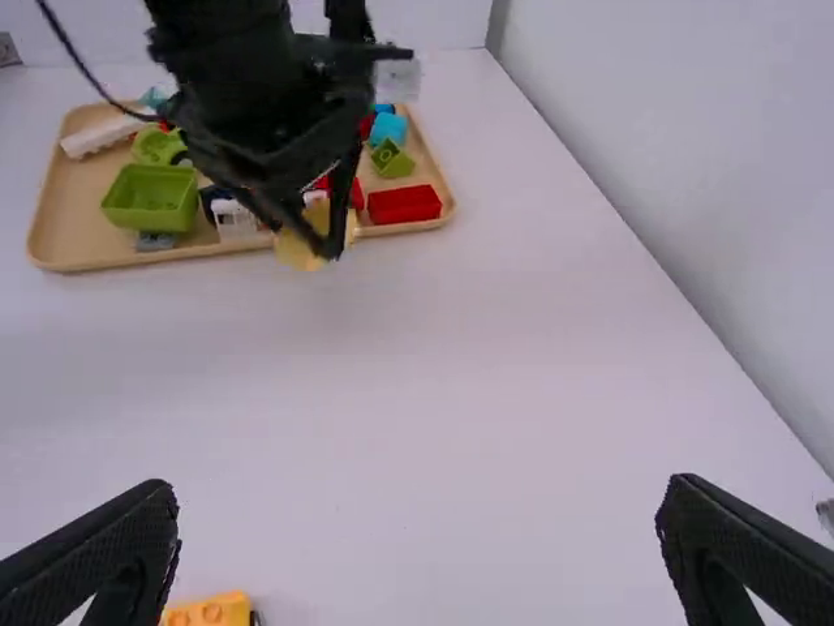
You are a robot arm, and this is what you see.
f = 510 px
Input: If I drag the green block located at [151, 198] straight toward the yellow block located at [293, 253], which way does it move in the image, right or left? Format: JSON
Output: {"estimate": "right"}
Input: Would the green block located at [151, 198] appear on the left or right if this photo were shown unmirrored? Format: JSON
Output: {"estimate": "left"}
